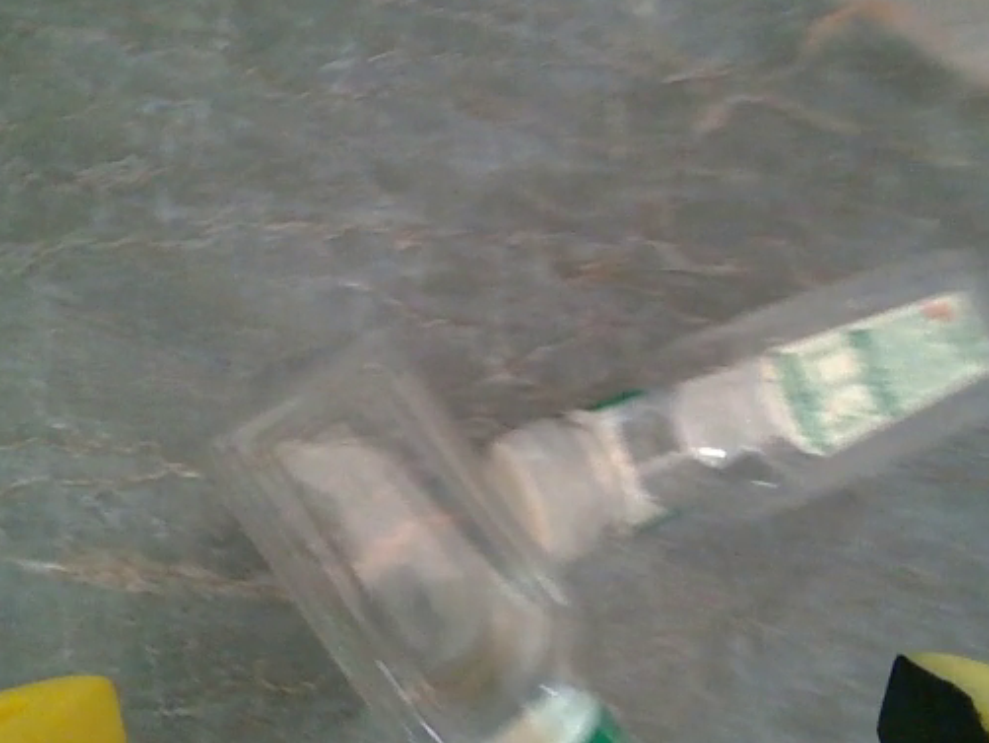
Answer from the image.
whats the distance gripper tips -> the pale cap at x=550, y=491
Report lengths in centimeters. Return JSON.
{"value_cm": 11.5}

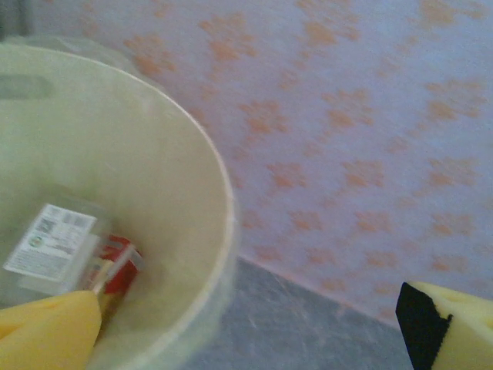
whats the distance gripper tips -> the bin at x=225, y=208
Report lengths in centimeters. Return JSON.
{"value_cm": 15.3}

